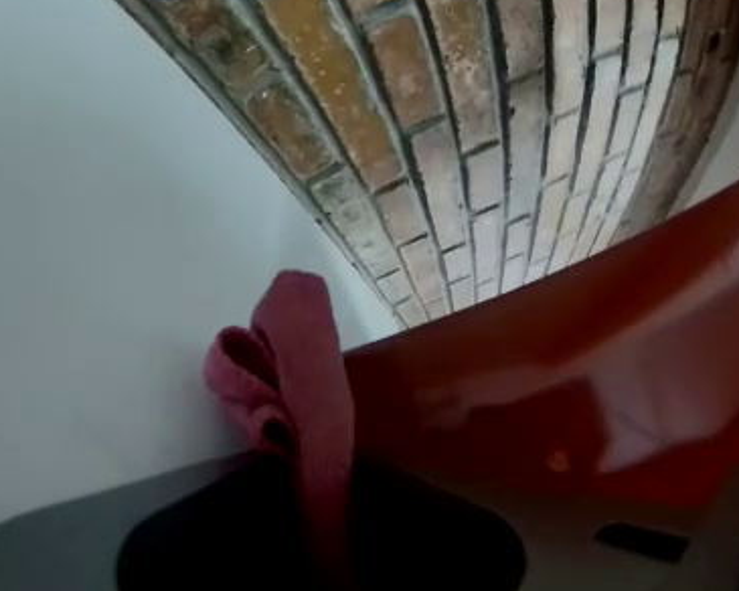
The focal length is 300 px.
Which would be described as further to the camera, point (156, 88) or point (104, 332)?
point (156, 88)

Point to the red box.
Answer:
(636,365)

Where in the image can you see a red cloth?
(296, 361)

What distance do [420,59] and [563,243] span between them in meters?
0.505

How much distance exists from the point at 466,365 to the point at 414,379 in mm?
21

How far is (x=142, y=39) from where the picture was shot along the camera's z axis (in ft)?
0.438

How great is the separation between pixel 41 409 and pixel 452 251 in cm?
52.2

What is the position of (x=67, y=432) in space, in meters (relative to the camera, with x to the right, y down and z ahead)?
(-0.077, 0.037, 0.052)

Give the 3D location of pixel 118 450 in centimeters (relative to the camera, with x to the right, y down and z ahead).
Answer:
(-7.1, 4.6, 6.5)

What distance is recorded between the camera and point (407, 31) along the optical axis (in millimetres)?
204

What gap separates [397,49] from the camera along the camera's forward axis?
0.216 meters

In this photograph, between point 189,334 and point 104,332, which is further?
point 189,334

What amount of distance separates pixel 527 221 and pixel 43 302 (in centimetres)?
57.1

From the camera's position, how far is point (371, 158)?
1.017ft

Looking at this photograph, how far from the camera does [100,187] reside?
0.086 meters

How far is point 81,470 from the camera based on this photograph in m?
0.052

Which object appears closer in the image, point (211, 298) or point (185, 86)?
point (211, 298)

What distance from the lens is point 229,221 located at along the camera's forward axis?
0.174m

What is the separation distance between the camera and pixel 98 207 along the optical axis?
0.084 metres

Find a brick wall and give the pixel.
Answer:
(474, 21)
